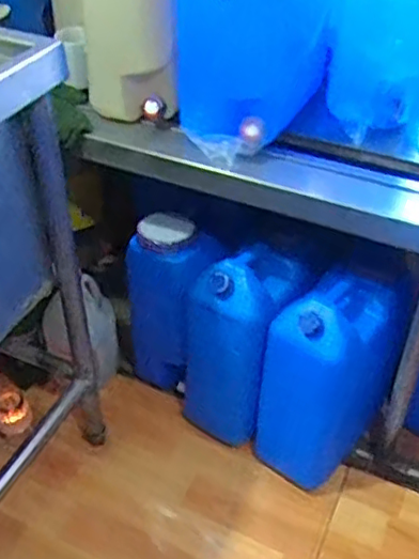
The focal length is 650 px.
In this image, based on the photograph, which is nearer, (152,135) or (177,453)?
(152,135)

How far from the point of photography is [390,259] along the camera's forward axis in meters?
1.173

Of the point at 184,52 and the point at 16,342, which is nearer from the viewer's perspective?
the point at 184,52

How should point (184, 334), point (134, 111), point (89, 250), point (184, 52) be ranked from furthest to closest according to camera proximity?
point (89, 250), point (184, 334), point (134, 111), point (184, 52)

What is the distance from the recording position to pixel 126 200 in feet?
5.652

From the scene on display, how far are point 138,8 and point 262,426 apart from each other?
0.837 meters

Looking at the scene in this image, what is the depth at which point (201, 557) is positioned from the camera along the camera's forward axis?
51.57 inches

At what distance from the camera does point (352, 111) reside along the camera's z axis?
119.4 centimetres

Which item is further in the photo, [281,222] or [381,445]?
[381,445]

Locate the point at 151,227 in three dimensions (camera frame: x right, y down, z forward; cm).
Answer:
(-12.0, -10.8, 134.6)

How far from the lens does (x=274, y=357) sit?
1239mm

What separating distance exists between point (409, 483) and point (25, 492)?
826 millimetres

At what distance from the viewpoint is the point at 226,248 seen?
1.389m

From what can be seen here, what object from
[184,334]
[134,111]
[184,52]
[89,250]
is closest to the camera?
[184,52]

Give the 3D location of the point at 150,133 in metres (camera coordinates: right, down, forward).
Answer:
(-0.109, -0.268, 1.184)

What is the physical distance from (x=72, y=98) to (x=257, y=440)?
31.01 inches

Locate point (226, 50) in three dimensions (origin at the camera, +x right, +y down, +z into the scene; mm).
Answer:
(26, -373, 1040)

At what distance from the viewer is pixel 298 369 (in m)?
1.237

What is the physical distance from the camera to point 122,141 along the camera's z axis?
1183mm

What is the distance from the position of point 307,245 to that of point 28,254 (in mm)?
504

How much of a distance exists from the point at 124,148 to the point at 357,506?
0.866m

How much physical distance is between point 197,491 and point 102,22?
96.9cm

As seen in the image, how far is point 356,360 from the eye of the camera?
130.6cm
